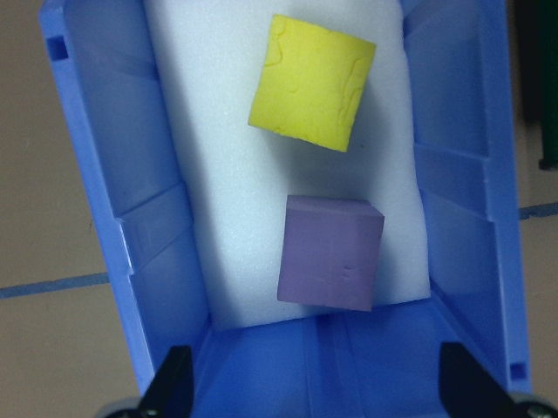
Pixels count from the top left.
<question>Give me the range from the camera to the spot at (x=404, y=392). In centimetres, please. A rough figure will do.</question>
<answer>23 centimetres</answer>
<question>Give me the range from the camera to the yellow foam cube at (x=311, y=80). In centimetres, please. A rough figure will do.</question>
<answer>22 centimetres</answer>
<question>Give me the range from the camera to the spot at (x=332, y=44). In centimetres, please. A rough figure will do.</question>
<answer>22 centimetres</answer>
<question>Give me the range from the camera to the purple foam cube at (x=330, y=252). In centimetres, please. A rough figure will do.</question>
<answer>24 centimetres</answer>
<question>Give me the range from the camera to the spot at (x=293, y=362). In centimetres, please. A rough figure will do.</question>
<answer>27 centimetres</answer>
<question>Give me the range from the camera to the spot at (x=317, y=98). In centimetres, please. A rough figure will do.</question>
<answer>22 centimetres</answer>
